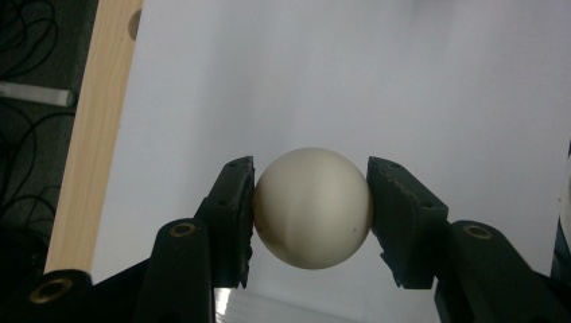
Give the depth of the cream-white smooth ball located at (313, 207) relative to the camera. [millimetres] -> 75
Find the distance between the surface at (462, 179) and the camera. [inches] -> 11.8
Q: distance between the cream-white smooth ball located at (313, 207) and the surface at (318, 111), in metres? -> 0.273
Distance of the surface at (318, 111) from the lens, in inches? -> 13.3
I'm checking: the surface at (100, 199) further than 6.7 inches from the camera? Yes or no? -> yes
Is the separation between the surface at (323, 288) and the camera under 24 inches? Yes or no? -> yes
